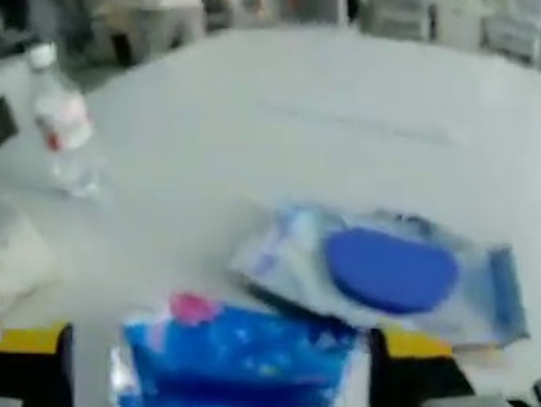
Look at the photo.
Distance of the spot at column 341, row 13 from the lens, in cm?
Its depth is about 168.0 centimeters.
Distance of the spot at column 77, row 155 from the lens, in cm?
Its depth is about 31.1 centimeters.
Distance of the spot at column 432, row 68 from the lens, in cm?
Its depth is about 63.7 centimeters.
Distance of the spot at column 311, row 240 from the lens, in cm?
Its depth is about 26.6 centimeters.
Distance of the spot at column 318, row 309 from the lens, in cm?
Its depth is about 20.7 centimeters.
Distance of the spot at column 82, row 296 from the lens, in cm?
Its depth is about 23.3 centimeters.
